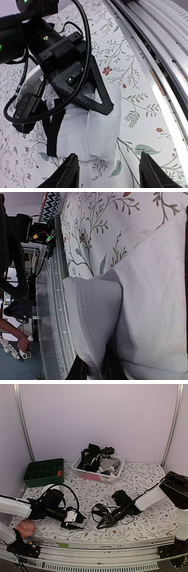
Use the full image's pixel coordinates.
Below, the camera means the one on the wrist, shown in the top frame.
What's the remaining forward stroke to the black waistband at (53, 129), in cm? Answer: 10.0 centimetres.
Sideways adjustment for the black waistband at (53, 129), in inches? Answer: Left: 3.8 inches.
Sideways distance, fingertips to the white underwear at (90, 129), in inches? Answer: Left: 0.9 inches.
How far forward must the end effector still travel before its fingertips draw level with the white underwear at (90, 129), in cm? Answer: 6.4 centimetres.
